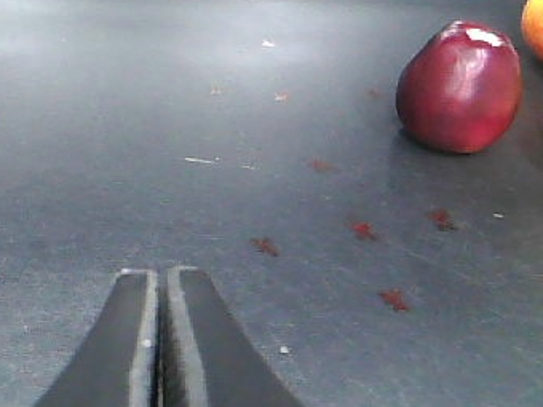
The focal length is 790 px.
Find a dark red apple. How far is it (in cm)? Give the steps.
Location: (459, 88)
Edge pixels: (437, 147), (485, 26)
Size in the image = √((485 - 437)² + (147 - 26)²) = 130 px
Physical size ≈ 8.5 cm
Depth = focal length · physical size / size in the image = 790 · 8.5 / 130 = 51.7 cm
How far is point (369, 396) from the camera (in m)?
0.384
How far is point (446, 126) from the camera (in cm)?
52.3
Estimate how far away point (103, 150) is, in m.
0.516
